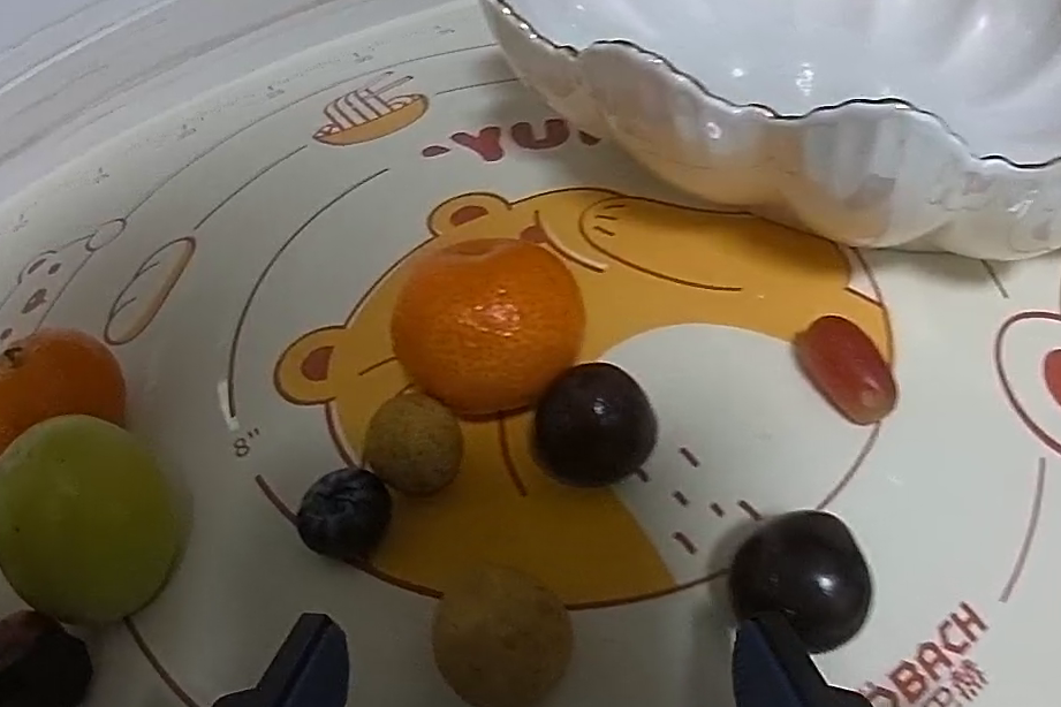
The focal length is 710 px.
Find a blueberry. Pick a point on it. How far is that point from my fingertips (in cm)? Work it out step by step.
Where the fingertips would meet: at (545, 631), depth: about 12.9 cm
Blueberry: at (346, 508), depth: about 14.9 cm
Forward = object depth - fingertip depth = 14.9 - 12.9 = 2.0 cm
Right of the fingertips: about -4.3 cm
Down from the fingertips: about -2.1 cm
Total distance = sqrt(forward^2 + right^2 + down^2) = sqrt(2.0^2 + (-4.3)^2 + (-2.1)^2) = 5.2 cm
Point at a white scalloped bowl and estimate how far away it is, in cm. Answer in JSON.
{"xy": [832, 76], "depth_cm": 27.1}
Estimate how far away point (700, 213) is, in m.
0.223
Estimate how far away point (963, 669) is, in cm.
12.8
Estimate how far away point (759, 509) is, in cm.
15.6
